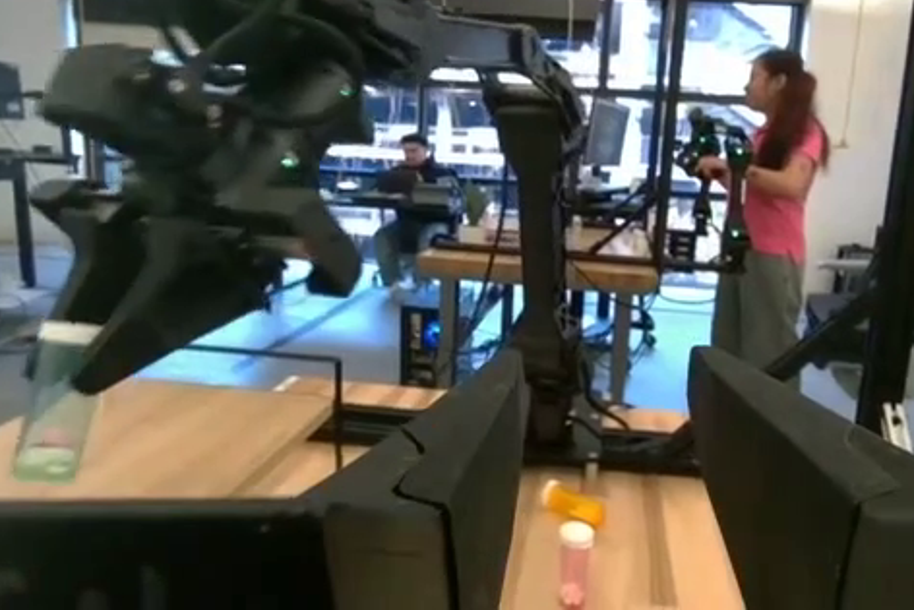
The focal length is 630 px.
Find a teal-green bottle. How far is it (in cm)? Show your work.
Location: (55, 427)
Opposite edges: (46, 480), (77, 325)
Apparent span = √((77 - 46)² + (480 - 325)²) = 158 px
Real span ≈ 6.3 cm
Distance = focal length · real span / apparent span = 630 · 6.3 / 158 = 25.1 cm
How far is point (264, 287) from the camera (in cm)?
29.7
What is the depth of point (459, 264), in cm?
202.1
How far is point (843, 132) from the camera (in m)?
4.19
